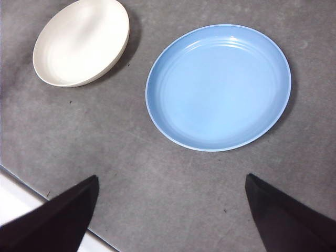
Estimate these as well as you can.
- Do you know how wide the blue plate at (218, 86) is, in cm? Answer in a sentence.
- The estimated width of the blue plate at (218, 86) is 19.8cm.
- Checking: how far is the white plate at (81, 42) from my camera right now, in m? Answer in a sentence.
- In camera coordinates, the white plate at (81, 42) has a depth of 0.464m.
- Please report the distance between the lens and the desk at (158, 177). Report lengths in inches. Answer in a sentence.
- The camera is separated from the desk at (158, 177) by 13.0in.
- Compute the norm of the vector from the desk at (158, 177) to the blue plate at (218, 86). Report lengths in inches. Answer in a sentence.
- In the real scene, the desk at (158, 177) and the blue plate at (218, 86) are separated by 6.3in, point to point.
